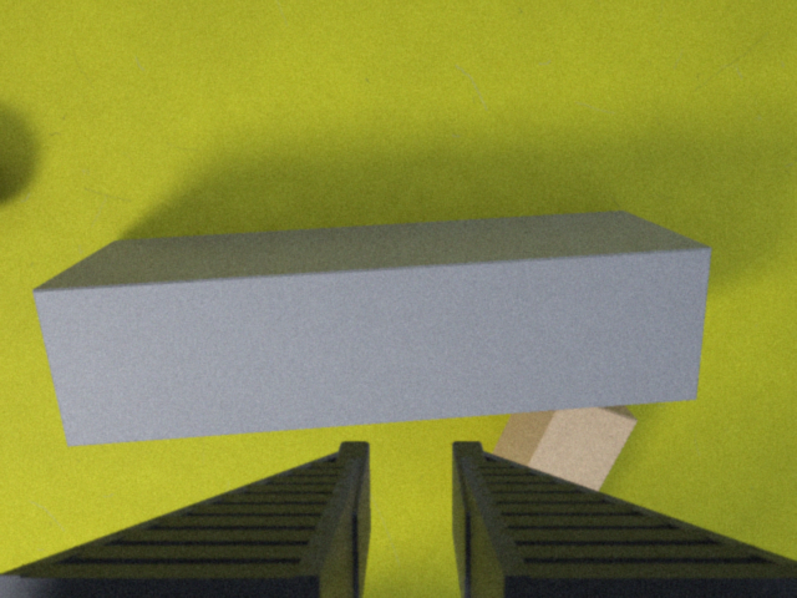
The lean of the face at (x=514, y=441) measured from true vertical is 0 degrees.
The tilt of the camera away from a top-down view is 18 degrees.
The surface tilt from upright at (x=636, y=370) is 90 degrees.
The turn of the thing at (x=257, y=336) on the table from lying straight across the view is 3 degrees.
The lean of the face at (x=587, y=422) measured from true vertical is 90 degrees.
